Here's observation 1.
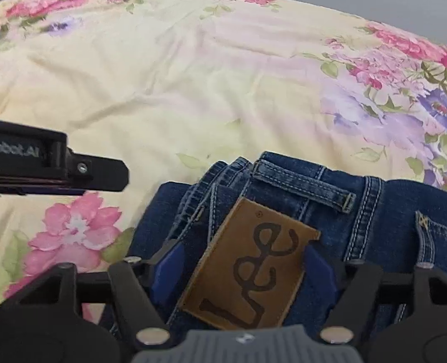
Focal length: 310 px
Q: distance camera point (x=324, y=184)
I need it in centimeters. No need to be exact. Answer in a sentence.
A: Seen from the camera, point (x=324, y=184) lies at a depth of 18 cm.
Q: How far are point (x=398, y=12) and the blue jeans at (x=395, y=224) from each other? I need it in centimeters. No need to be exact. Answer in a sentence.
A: The straight-line distance between point (x=398, y=12) and the blue jeans at (x=395, y=224) is 165 cm.
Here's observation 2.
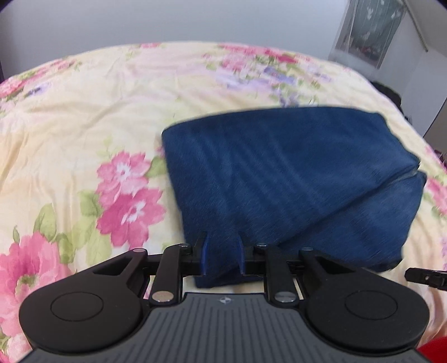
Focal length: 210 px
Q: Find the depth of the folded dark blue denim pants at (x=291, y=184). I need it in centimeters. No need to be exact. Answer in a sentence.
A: Relative to the camera, the folded dark blue denim pants at (x=291, y=184) sits at a depth of 25 cm.
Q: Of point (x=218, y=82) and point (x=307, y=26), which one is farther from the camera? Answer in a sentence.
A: Between point (x=307, y=26) and point (x=218, y=82), the greater distance from the camera belongs to point (x=307, y=26).
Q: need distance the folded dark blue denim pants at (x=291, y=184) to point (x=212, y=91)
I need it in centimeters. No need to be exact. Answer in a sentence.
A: The direct distance between the folded dark blue denim pants at (x=291, y=184) and point (x=212, y=91) works out to 25 cm.
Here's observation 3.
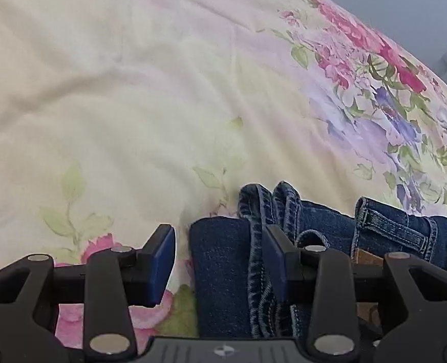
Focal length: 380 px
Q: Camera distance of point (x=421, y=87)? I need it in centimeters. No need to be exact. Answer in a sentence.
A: From the lens, point (x=421, y=87) is about 62 cm away.
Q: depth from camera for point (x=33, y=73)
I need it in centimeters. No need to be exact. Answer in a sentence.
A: The estimated depth of point (x=33, y=73) from the camera is 23 cm.
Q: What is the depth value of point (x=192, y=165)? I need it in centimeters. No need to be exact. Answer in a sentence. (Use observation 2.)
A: Measured from the camera, point (x=192, y=165) is 25 cm away.
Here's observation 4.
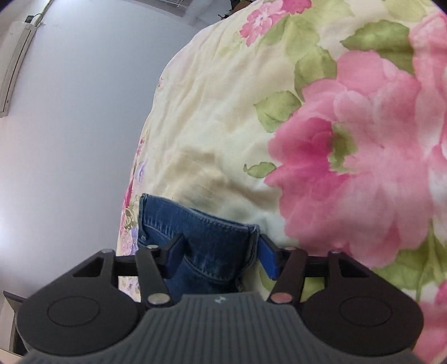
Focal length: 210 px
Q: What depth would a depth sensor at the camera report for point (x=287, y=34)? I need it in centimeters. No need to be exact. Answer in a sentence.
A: The depth of point (x=287, y=34) is 14 cm.
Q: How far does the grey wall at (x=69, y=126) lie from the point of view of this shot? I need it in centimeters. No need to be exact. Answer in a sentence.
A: The distance from the camera to the grey wall at (x=69, y=126) is 138 cm.
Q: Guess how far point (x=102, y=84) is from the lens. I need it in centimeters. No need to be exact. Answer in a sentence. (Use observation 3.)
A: The distance from the camera to point (x=102, y=84) is 26 cm.
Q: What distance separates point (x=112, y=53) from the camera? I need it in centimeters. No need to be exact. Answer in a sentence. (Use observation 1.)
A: The camera sees point (x=112, y=53) at a depth of 40 cm.
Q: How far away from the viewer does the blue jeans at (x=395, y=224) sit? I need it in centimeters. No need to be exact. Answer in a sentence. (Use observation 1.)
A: The distance from the camera to the blue jeans at (x=395, y=224) is 17 cm.
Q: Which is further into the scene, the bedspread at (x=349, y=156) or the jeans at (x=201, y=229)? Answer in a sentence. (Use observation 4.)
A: Between the bedspread at (x=349, y=156) and the jeans at (x=201, y=229), the greater distance from the camera belongs to the jeans.
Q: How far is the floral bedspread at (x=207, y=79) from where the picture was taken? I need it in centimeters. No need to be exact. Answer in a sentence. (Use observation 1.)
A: The z-distance from the camera to the floral bedspread at (x=207, y=79) is 37 cm.
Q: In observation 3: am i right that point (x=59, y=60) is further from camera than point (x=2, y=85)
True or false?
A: True
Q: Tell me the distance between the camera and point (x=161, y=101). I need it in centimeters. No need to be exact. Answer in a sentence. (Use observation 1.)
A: The scene depth at point (x=161, y=101) is 34 cm.
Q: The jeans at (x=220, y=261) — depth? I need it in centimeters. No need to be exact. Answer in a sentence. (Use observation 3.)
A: The jeans at (x=220, y=261) appear at a camera distance of 23 cm.
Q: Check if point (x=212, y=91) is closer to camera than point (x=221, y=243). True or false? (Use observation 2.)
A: False
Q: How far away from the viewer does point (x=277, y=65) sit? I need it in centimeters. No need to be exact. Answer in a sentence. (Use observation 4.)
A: The estimated depth of point (x=277, y=65) from the camera is 15 cm.
